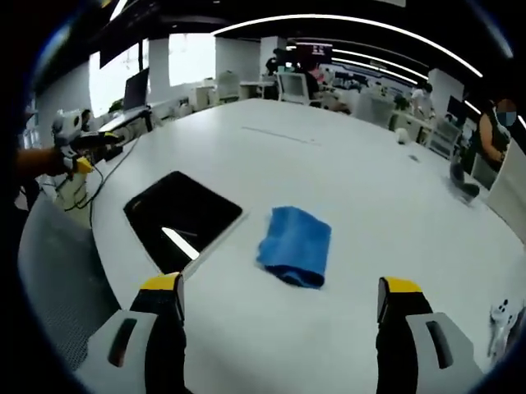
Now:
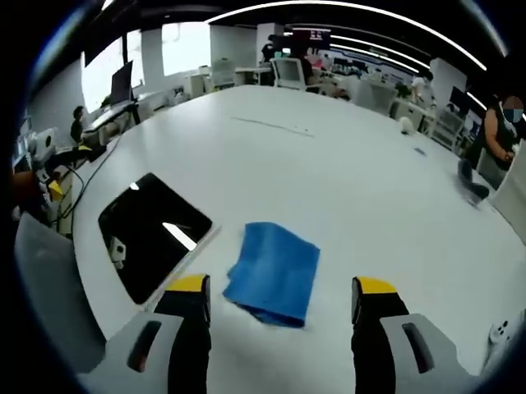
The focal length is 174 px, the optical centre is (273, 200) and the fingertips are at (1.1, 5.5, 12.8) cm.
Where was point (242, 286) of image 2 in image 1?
[271, 254]
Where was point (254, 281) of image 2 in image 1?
[281, 250]
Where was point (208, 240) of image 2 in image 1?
[238, 223]
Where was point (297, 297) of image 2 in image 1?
[317, 261]
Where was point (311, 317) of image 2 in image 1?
[327, 279]
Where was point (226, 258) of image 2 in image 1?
[255, 237]
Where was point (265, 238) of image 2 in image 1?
[288, 219]
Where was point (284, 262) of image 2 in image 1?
[305, 236]
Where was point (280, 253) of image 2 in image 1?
[302, 229]
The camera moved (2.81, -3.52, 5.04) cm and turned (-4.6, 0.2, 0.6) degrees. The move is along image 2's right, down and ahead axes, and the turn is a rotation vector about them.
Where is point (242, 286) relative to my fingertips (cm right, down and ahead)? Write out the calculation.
Same point in image 1: (271, 254)
Lens distortion: too large to triangulate
Depth by eye ~ 14.9 cm
Right of the camera ~ -3.0 cm
Down from the camera ~ 8.2 cm
Offset = (right, down, depth) - fingertips = (-3.0, 8.2, 14.9) - (1.1, 5.5, 12.8) = (-4.1, 2.7, 2.1) cm
Between the fingers? no
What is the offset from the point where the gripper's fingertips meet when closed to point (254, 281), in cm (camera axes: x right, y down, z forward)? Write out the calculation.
Same point in image 1: (281, 250)
Lens distortion: too large to triangulate
Depth by eye ~ 14.9 cm
Right of the camera ~ -1.8 cm
Down from the camera ~ 7.5 cm
Offset = (right, down, depth) - fingertips = (-1.8, 7.5, 14.9) - (1.1, 5.5, 12.8) = (-2.9, 2.0, 2.1) cm
Between the fingers? no
